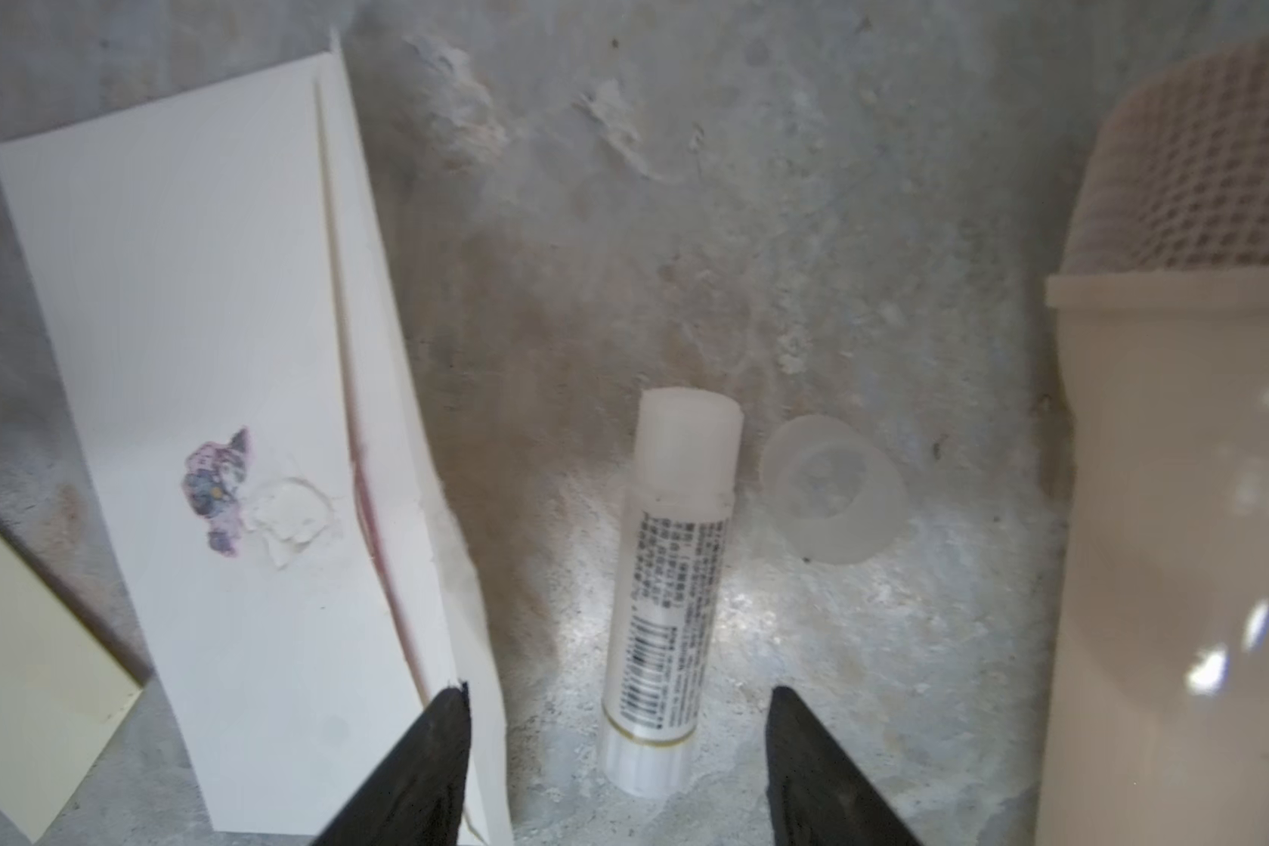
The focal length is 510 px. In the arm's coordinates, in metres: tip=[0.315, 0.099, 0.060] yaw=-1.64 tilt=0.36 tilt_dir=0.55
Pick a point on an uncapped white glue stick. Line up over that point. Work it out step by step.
Uncapped white glue stick: at (662, 568)
Going straight down, the gripper lands at: (624, 635)
Error right in the image ≈ 0.008 m
Error up in the image ≈ 0.017 m
Image right, in the arm's axes = (cos(yaw), sin(yaw)) = (cos(-1.64), sin(-1.64)) = (-0.069, -0.998)
Image up, in the arm's axes = (-sin(yaw), cos(yaw)) = (0.998, -0.069)
Move = error right · image right + error up · image up = 0.008 · (-0.069, -0.998) + 0.017 · (0.998, -0.069) = (0.016, -0.009) m
New position = tip + move = (0.315, 0.099) + (0.016, -0.009) = (0.331, 0.090) m
Distance to move = √(0.016² + (-0.009)²) = 0.018 m
Lined up to begin with (within 0.02 m)? 0.018 < 0.02, so yes
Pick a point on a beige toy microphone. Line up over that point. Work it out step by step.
Beige toy microphone: at (1202, 488)
Going straight down, the gripper lands at: (624, 635)
Error right in the image ≈ 0.096 m
Error up in the image ≈ 0.043 m
Image right, in the arm's axes = (cos(yaw), sin(yaw)) = (cos(-1.64), sin(-1.64)) = (-0.069, -0.998)
Image up, in the arm's axes = (-sin(yaw), cos(yaw)) = (0.998, -0.069)
Move = error right · image right + error up · image up = 0.096 · (-0.069, -0.998) + 0.043 · (0.998, -0.069) = (0.036, -0.099) m
New position = tip + move = (0.315, 0.099) + (0.036, -0.099) = (0.351, 0.000) m
Distance to move = √(0.036² + (-0.099)²) = 0.105 m
Lined up to begin with (within 0.02 m)? 0.105 ≥ 0.02, so no
